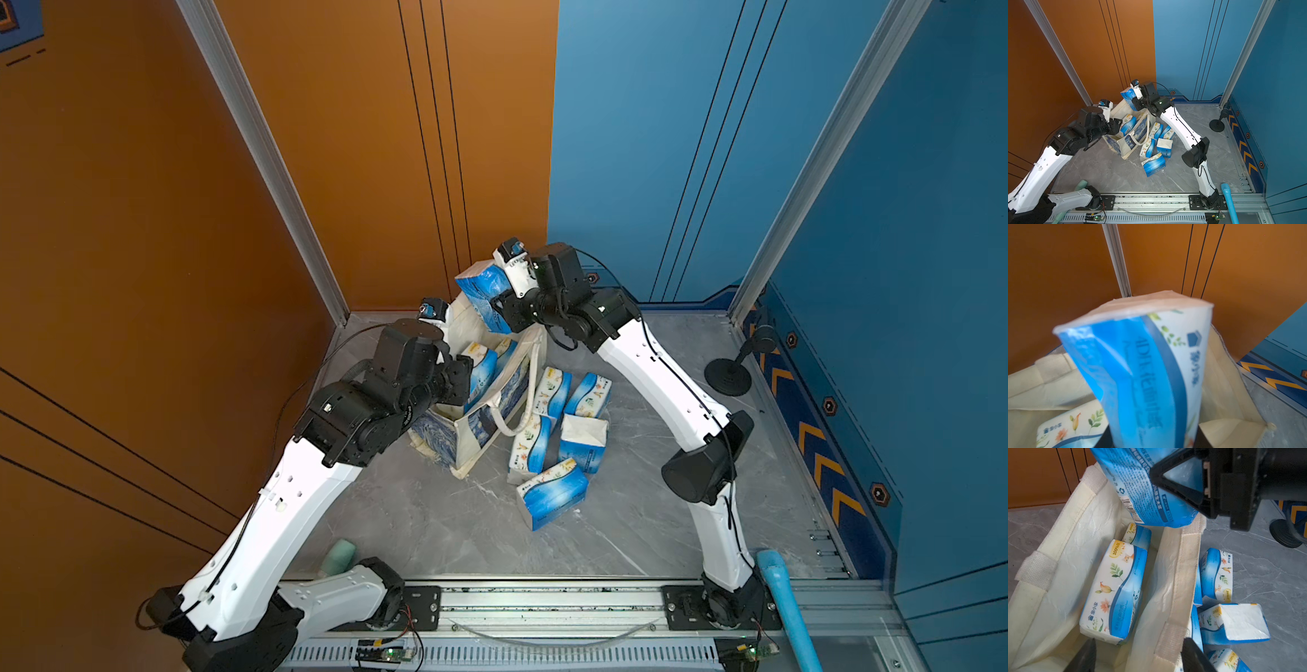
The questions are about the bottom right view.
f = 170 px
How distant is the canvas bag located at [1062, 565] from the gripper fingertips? The gap is 0.173 m.
